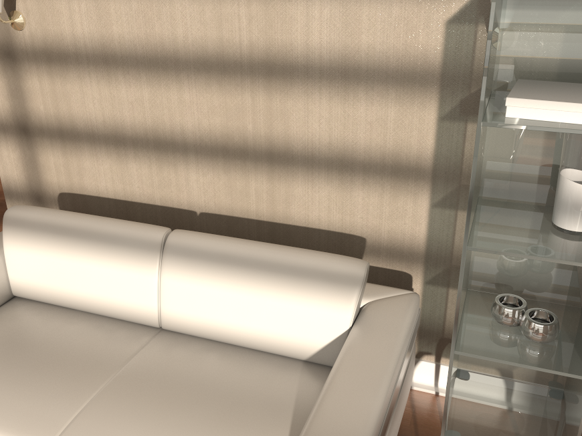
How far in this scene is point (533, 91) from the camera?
1416 mm

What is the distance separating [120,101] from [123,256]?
70 centimetres

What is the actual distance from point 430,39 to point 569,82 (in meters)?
0.50

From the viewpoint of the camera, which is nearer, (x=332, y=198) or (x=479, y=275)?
(x=479, y=275)

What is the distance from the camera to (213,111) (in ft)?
7.59

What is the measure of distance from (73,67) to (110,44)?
224 mm

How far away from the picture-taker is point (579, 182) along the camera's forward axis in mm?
1470

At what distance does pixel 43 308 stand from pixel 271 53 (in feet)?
4.28

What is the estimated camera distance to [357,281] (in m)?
1.87

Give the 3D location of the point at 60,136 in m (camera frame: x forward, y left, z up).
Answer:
(2.64, 1.02, 0.36)

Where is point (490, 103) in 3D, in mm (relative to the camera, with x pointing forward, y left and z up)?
(1515, -512, 294)

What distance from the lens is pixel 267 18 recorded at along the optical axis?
2.09 m

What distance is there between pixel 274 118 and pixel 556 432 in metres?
1.41

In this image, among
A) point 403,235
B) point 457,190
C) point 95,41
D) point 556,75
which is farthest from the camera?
point 95,41

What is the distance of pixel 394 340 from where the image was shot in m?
1.78

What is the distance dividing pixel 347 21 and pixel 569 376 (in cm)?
128

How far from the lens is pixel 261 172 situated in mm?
2344

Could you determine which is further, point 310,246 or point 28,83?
point 28,83

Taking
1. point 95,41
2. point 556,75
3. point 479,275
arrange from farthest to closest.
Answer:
1. point 95,41
2. point 479,275
3. point 556,75

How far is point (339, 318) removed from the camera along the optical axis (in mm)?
1891

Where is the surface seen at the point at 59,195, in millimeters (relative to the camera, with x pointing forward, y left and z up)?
(2778, 1078, 105)

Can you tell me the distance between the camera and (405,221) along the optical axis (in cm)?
221

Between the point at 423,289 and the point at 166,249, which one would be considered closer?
the point at 166,249
